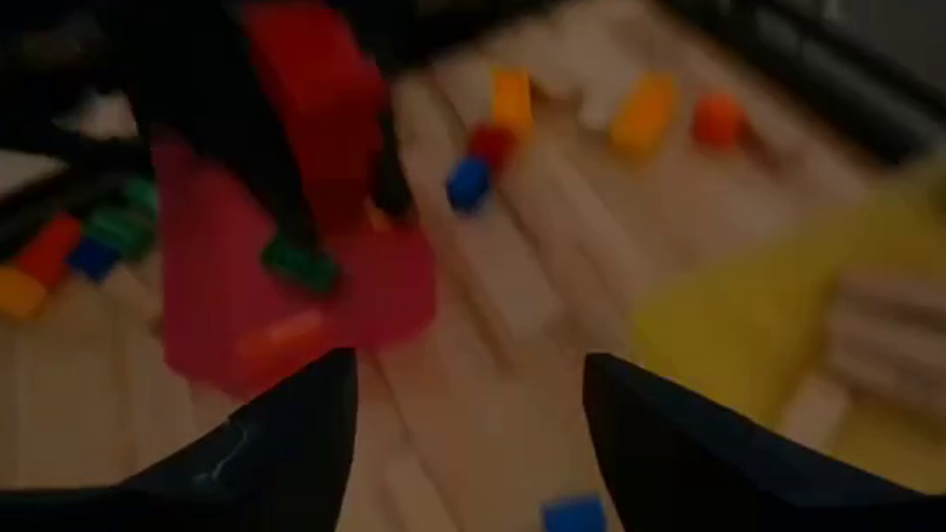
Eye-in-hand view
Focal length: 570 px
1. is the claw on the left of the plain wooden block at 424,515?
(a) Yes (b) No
b
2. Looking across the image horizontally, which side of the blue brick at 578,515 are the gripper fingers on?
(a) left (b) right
a
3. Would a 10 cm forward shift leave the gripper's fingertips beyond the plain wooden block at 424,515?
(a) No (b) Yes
a
